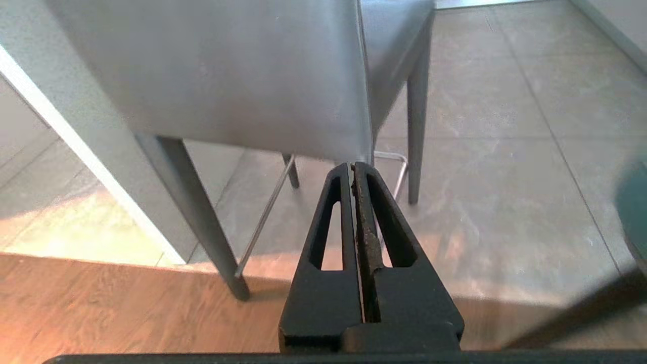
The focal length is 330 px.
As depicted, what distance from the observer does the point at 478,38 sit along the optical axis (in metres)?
1.645

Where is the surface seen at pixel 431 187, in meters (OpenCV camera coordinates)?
(0.324, 0.010, 1.021)

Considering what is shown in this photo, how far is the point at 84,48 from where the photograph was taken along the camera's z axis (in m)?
0.367

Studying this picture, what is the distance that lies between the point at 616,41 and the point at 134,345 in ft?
6.800

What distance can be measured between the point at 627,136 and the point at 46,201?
2.078 meters

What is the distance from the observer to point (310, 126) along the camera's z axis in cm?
33.6

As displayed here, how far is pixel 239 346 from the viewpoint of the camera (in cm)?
76.7

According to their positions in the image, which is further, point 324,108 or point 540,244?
point 540,244

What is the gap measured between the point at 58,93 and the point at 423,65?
2.273ft

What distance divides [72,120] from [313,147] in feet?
1.742

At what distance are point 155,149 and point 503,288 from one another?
2.606 ft

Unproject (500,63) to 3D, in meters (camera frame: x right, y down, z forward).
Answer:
(0.776, -0.545, 1.453)

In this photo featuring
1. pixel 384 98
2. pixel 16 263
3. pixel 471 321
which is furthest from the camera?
pixel 16 263

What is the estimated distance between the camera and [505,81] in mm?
1348

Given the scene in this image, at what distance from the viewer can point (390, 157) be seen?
1.140 meters

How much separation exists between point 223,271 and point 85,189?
90.1cm

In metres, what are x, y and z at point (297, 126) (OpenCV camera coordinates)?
(-0.033, -0.062, 0.343)

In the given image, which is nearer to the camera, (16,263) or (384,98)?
(384,98)

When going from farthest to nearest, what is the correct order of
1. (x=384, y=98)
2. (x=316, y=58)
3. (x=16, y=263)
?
(x=16, y=263)
(x=384, y=98)
(x=316, y=58)

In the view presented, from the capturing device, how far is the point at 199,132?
0.413 m

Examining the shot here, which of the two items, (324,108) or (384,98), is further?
(384,98)

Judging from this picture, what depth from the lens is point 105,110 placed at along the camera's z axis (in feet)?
2.184

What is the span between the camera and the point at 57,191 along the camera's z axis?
4.158 ft
